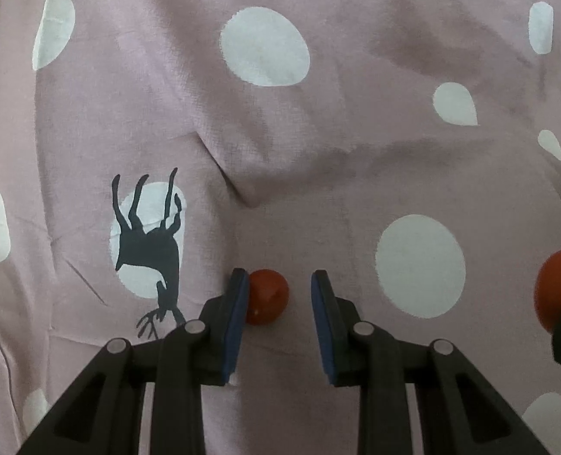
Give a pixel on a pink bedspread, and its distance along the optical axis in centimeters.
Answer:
(327, 110), 15.9 centimeters

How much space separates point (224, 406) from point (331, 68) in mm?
228

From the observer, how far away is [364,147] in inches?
6.22

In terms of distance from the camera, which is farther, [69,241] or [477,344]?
[69,241]

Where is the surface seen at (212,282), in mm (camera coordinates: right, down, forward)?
(-31, 26, 118)

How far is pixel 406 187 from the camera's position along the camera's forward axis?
174 millimetres

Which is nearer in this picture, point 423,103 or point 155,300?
point 155,300

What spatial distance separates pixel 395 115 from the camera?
0.175 metres

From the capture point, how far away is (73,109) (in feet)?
0.412

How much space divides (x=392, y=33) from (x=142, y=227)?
0.791ft

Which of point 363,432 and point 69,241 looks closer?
point 363,432

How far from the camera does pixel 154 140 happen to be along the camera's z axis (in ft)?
0.494

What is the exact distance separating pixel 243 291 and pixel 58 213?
0.151m

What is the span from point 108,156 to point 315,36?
6.86 inches

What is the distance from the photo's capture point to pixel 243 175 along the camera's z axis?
0.148 m

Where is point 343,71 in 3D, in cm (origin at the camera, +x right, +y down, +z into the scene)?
(4.7, -11.8, 17.2)

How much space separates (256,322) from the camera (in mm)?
129

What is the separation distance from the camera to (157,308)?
13.7 centimetres

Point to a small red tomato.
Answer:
(267, 296)
